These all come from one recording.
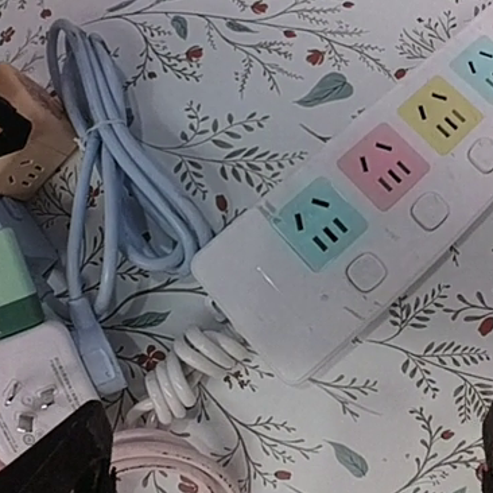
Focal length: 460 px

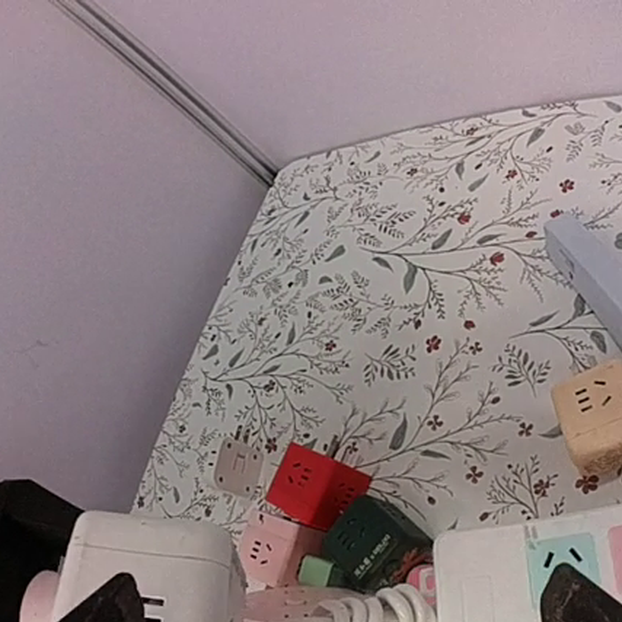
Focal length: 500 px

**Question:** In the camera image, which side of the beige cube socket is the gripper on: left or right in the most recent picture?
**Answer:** Left

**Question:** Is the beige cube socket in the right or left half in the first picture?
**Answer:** Left

